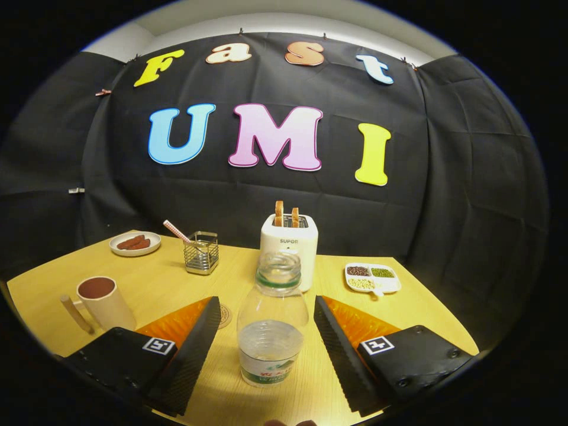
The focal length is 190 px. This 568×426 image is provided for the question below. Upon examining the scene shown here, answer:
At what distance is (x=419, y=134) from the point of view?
0.686 metres

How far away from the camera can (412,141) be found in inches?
27.22

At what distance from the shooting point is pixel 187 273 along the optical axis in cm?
41.7

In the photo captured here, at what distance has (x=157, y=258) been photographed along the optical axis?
473mm

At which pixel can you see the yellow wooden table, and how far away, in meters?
(164, 284), 0.346 meters

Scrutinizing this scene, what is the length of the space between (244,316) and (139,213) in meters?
0.893

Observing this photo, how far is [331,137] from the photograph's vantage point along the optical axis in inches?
26.50

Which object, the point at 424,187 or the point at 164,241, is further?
the point at 424,187

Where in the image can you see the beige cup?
(103, 302)

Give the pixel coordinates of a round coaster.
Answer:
(224,316)

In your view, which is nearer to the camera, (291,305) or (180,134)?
(291,305)

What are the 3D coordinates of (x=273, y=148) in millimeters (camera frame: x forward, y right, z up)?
(666, -34, 269)

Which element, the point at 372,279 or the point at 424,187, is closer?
the point at 372,279

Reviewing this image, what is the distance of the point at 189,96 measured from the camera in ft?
2.077

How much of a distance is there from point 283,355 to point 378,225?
28.93 inches

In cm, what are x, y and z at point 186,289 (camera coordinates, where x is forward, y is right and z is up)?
(34.1, -20.3, -18.4)

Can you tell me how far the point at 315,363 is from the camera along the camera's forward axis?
7.34 inches

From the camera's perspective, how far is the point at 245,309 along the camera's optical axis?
0.130m

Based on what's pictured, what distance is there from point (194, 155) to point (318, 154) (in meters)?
0.469

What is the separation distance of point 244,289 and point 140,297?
0.229 m

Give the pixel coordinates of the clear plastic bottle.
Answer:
(273, 322)

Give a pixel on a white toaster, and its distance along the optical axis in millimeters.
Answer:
(289,239), 359 millimeters
